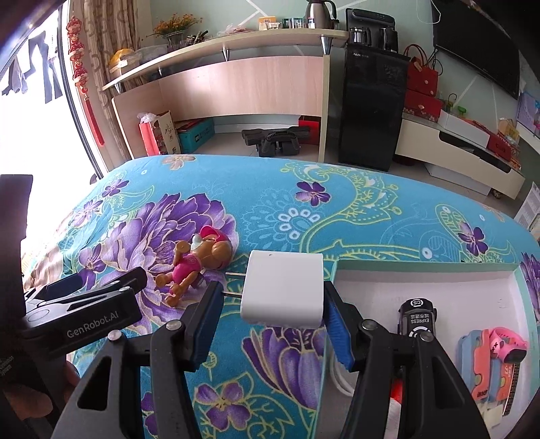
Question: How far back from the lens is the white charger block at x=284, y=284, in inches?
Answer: 4.1 inches or so.

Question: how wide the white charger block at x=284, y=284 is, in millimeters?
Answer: Probably around 41 millimeters.

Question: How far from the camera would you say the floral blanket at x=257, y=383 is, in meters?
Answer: 0.125 meters, roughly.

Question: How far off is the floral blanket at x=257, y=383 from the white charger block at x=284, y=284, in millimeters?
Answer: roughly 90 millimeters

